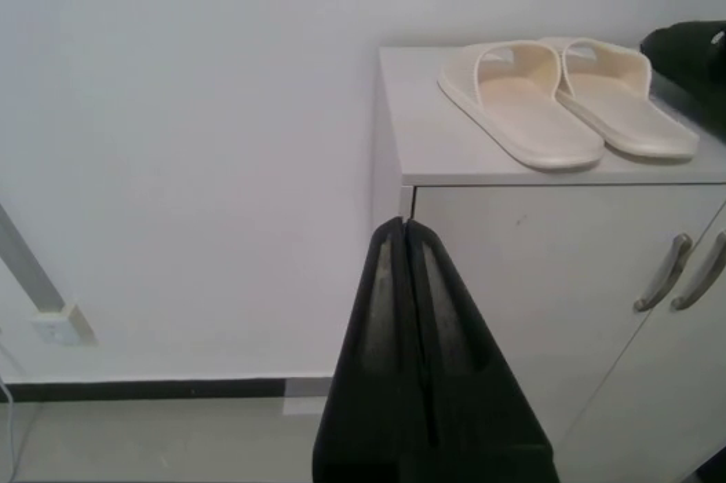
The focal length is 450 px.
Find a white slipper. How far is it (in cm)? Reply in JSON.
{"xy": [604, 91], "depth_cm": 32.9}
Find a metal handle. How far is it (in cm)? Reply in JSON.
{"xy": [670, 270], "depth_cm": 32.4}
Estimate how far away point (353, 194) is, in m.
0.550
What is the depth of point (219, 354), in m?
0.747
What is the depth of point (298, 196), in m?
0.550
